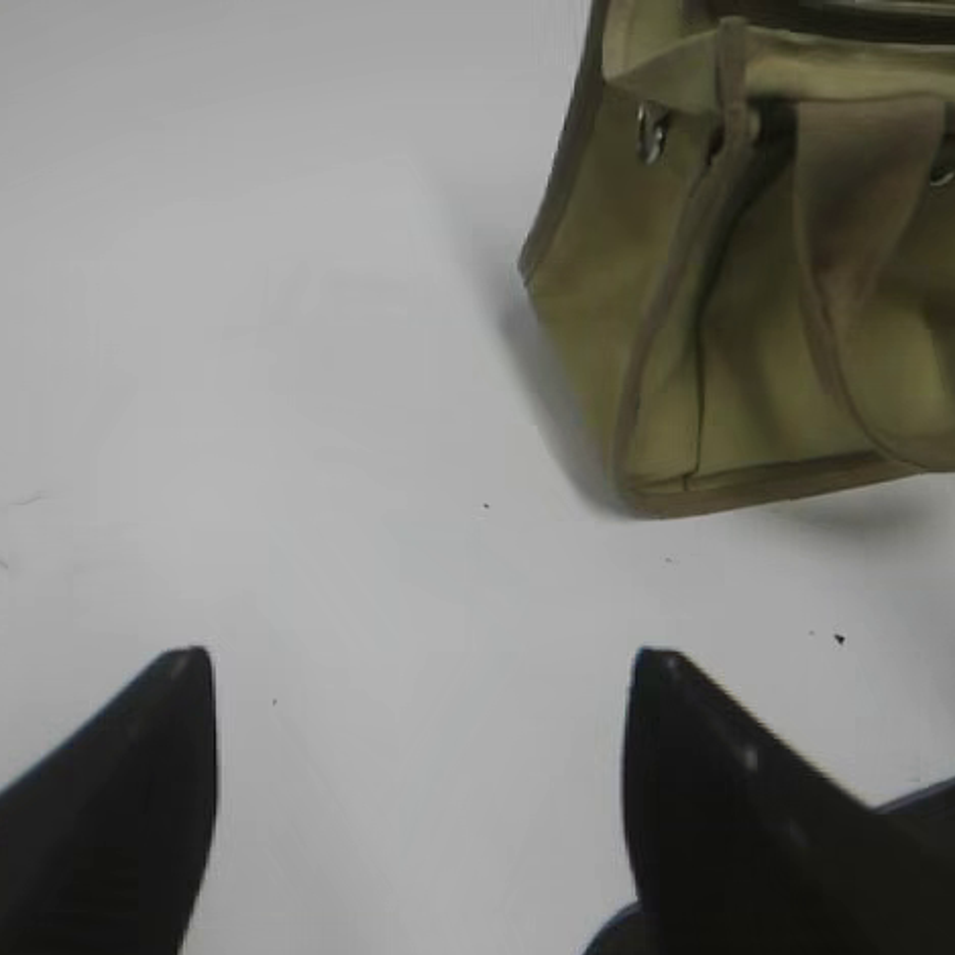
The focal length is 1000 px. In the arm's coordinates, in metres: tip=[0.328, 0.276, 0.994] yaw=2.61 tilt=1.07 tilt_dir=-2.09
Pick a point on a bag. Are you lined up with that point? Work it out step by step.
Bag: pixel (766, 306)
Spot straight below the gripper: below the picture
Gap right in the picture ≈ 0.121 m
Gap up in the picture ≈ 0.218 m
Picture right, in the arm's axes = (cos(yaw), sin(yaw)) = (cos(2.61), sin(2.61)) = (-0.862, 0.507)
Picture up, in the arm's axes = (-sin(yaw), cos(yaw)) = (-0.507, -0.862)
Move = gap right * picture right + gap up * picture up = 0.121 * (-0.862, 0.507) + 0.218 * (-0.507, -0.862) = (-0.215, -0.127) m
New position = tip + move = (0.328, 0.276) + (-0.215, -0.127) = (0.113, 0.149) m
Length of the move = sqrt((-0.215)^2 + (-0.127)^2) = 0.250 m
Lined up (within 0.02 m)? 0.250 >= 0.02, so no
